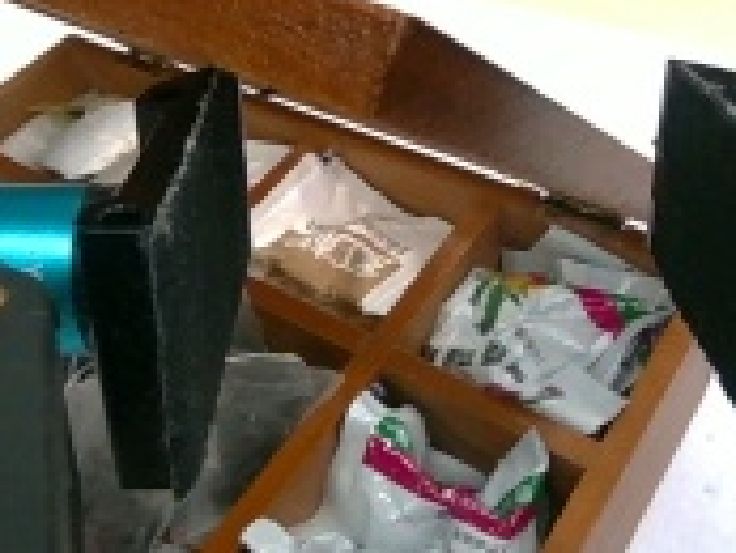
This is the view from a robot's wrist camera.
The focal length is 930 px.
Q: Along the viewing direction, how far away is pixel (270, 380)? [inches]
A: 8.9 in from the camera.
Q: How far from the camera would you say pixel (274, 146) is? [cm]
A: Roughly 30.0 cm.
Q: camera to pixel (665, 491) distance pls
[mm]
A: Roughly 254 mm.
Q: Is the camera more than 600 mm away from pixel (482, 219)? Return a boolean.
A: false
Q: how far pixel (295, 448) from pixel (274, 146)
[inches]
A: Close to 4.6 in.
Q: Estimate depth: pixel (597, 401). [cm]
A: Its depth is about 21.4 cm.
